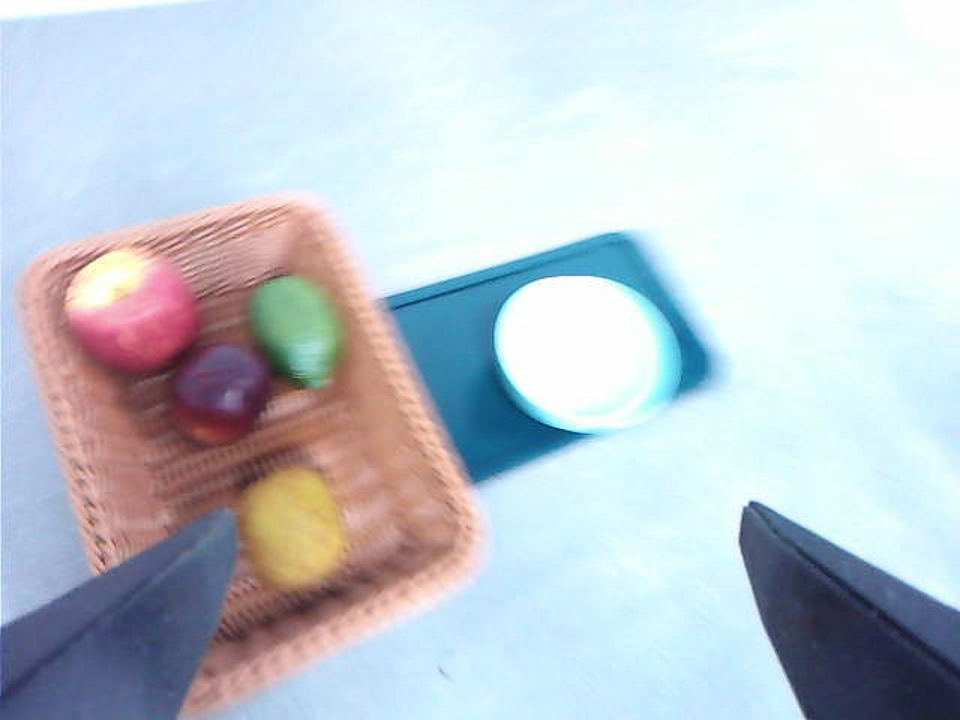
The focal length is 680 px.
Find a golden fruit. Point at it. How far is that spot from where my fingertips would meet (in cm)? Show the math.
Where the fingertips would meet: pixel (496, 524), depth ≈ 12.3 cm
Golden fruit: pixel (293, 527), depth ≈ 38.3 cm
Forward = object depth − fingertip depth = 38.3 − 12.3 = 26.0 cm
Right of the fingertips ≈ -11.2 cm
Down from the fingertips ≈ 6.4 cm
Straight-line distance = √(forward² + right² + down²) = √(26.0² + (-11.2)² + 6.4²) = 29.0 cm
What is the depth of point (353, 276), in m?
0.46
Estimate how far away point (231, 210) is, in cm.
46.3
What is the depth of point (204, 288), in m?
0.49
